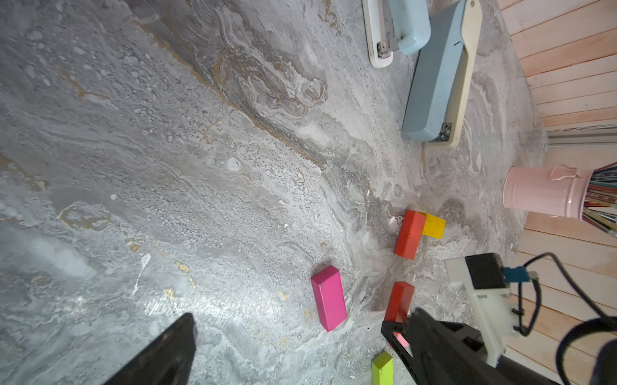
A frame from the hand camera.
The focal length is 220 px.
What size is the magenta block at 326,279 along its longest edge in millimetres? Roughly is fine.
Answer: Physically, the magenta block at 326,279 is about 62 millimetres in length.
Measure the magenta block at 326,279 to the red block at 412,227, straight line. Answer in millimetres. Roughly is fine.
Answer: The straight-line distance between the magenta block at 326,279 and the red block at 412,227 is 140 millimetres.
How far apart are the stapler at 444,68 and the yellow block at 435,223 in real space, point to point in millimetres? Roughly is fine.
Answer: The yellow block at 435,223 lies at a distance from the stapler at 444,68 of about 187 millimetres.
